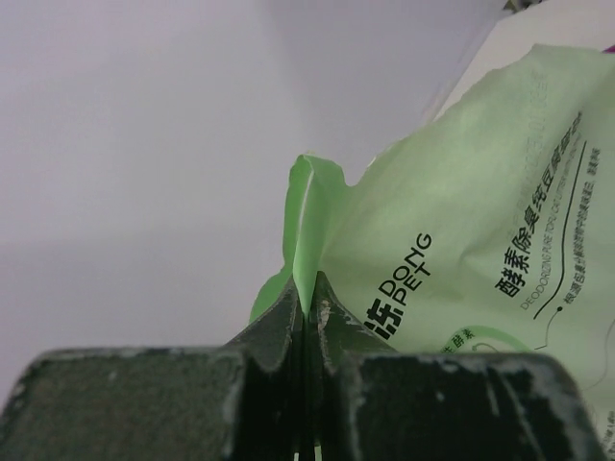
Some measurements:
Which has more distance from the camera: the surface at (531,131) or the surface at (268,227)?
The surface at (268,227) is further away.
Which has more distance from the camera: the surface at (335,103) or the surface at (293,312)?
The surface at (335,103) is further away.
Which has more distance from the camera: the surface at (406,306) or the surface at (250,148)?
The surface at (250,148) is further away.
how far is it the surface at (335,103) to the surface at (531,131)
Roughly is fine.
Close to 20 inches.
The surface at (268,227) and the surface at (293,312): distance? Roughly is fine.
approx 23 inches
